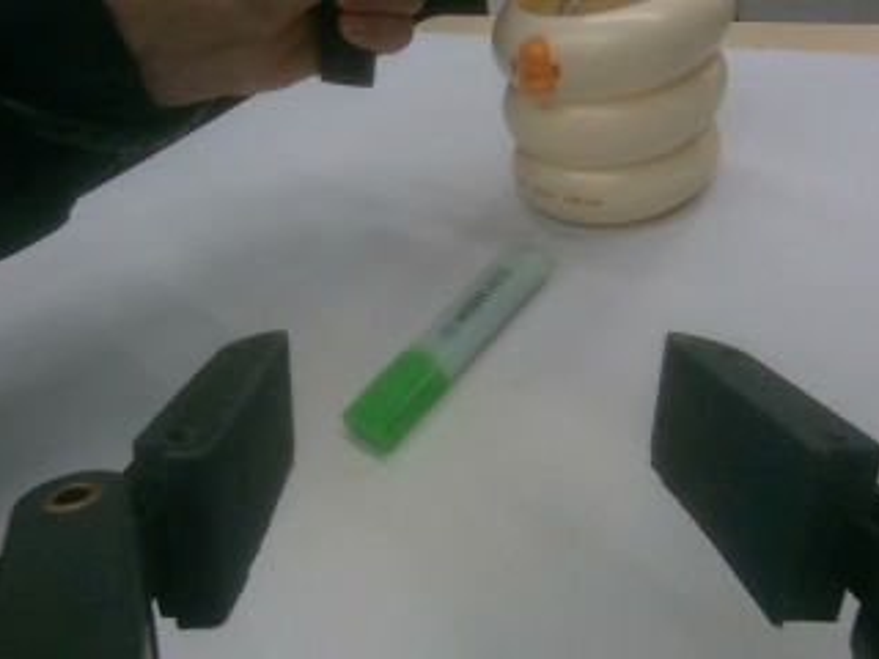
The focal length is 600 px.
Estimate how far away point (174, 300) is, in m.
0.340
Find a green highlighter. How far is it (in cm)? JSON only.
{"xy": [451, 341], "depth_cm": 24.4}
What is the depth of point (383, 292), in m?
0.300
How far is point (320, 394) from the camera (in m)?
0.260
